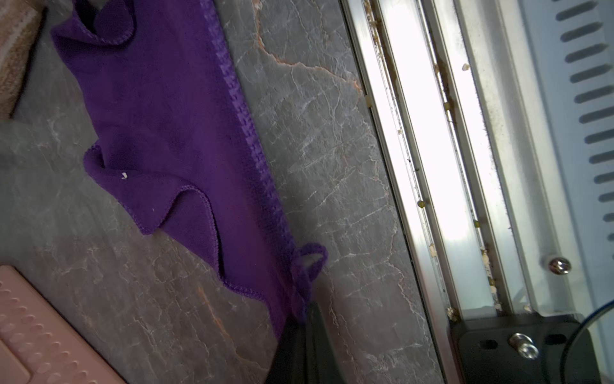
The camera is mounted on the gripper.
Point (208, 212) is further than point (469, 94) by how much? Measure in mm.
The distance from the camera to point (208, 212) exceeds that to point (469, 94) by 52 millimeters.
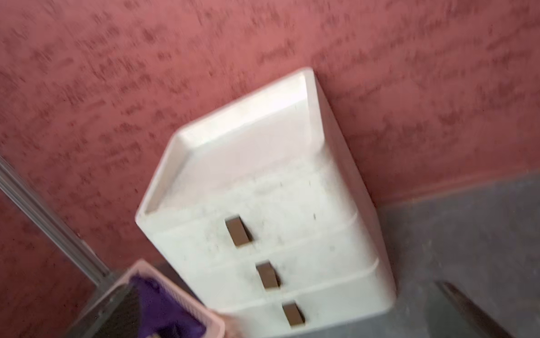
Point (100, 161) is further than point (453, 121) by how much? Measure in mm.
The distance from the camera to point (100, 161) exceeds that to point (453, 121) by 211 millimeters.
